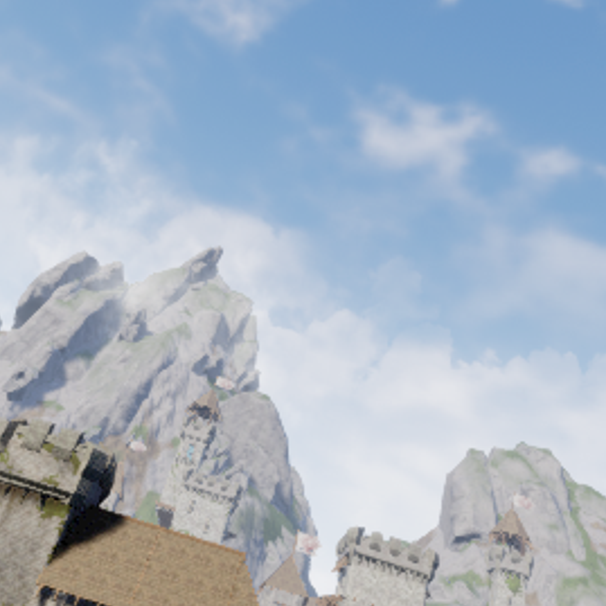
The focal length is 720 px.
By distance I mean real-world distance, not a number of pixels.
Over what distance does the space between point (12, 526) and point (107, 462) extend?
22.7ft

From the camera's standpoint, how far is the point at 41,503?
52.2 meters

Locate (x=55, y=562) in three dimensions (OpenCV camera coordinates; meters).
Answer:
(-15.97, 15.75, 51.46)

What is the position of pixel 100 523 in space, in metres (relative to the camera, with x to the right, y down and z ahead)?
(-14.05, 14.34, 54.67)

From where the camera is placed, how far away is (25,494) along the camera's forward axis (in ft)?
172

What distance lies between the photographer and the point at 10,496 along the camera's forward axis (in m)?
52.3

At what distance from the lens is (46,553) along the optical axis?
168 feet

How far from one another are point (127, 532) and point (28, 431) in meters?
9.81

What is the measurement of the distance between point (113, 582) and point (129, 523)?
179 inches

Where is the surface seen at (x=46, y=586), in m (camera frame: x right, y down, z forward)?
(-15.97, 16.70, 50.01)

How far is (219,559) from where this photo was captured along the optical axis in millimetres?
54765

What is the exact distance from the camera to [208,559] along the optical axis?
5454 cm

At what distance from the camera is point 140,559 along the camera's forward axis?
53.2 m

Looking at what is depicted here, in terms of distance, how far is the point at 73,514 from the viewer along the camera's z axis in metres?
53.4

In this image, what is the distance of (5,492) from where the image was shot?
52129 millimetres
